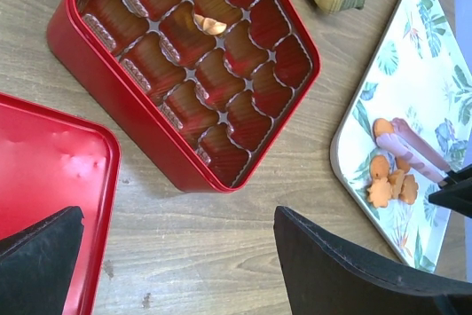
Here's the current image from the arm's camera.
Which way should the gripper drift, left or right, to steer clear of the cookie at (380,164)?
left
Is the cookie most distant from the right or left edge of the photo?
left
